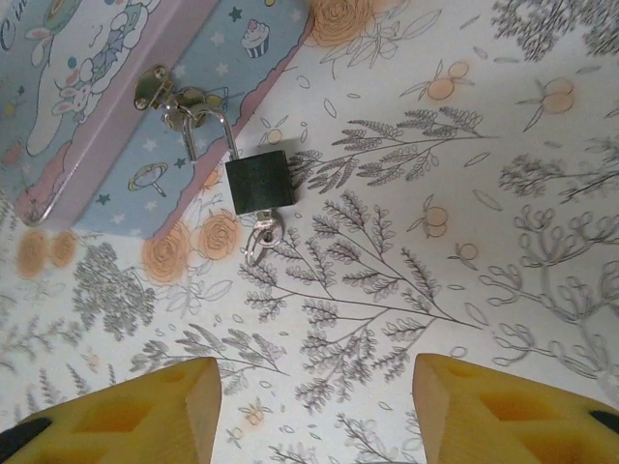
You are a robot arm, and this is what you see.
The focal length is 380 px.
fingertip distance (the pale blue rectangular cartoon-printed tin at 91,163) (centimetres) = 14.2
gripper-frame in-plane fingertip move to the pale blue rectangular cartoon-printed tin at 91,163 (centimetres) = left 10.0 / up 2.8
